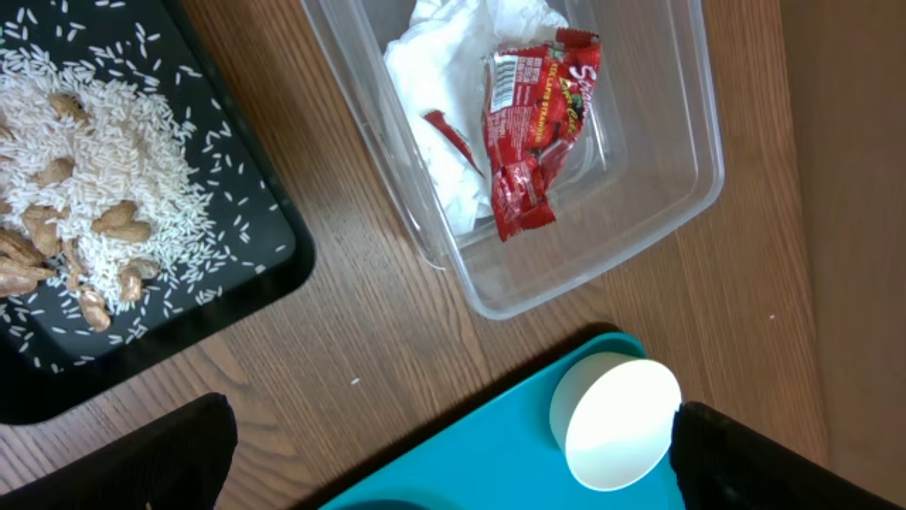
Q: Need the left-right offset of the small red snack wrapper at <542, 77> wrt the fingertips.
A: 5.1 centimeters right
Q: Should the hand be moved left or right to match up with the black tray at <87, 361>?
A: Left
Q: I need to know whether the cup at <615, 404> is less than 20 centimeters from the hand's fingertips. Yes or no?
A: No
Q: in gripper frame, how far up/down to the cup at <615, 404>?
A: 20.5 centimeters down
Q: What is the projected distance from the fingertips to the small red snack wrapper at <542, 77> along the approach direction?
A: 21.6 centimeters
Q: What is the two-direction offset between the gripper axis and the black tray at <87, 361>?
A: 22.2 centimeters left / 10.5 centimeters down
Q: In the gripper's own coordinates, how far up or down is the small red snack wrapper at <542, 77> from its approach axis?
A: 4.9 centimeters up
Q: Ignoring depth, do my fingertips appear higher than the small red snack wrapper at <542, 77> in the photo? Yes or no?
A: No
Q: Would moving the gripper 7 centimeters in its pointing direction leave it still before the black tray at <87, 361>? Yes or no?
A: Yes
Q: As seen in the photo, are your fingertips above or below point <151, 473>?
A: Above
